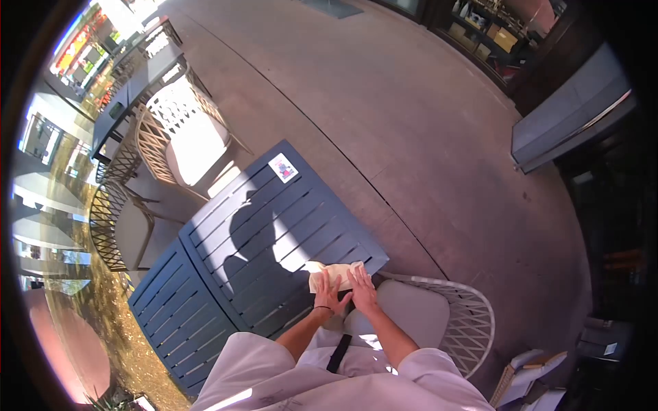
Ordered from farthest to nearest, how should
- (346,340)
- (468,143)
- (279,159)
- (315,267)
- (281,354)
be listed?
(468,143) → (279,159) → (315,267) → (346,340) → (281,354)

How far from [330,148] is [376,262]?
1193 millimetres

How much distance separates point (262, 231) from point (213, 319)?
0.466m

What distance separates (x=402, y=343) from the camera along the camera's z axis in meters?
0.408

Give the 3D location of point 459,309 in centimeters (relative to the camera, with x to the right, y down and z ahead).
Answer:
(66.8, 52.2, 88.7)

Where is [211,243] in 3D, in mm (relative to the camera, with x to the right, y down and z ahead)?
(-512, 135, 766)

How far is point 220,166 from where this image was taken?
166.4 centimetres

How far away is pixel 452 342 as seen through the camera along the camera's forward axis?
0.899 meters

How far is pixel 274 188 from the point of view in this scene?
81.3 cm

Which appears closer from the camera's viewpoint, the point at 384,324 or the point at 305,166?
the point at 384,324

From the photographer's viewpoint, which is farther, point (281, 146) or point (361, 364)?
point (281, 146)

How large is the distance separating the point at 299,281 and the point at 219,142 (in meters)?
1.029

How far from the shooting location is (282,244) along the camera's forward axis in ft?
2.543

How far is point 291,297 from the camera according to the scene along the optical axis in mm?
740

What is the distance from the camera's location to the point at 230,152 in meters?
1.656

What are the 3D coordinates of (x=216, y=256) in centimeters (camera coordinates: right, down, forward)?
(-48.9, 18.9, 76.2)

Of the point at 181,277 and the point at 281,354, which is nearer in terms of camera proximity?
the point at 281,354

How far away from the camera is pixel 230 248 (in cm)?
77.0

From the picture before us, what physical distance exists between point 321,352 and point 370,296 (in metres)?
0.243

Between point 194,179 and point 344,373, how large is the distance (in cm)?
135.7

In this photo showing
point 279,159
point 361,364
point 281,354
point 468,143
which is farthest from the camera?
point 468,143

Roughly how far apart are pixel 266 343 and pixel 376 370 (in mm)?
330

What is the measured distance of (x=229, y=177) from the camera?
158.0cm
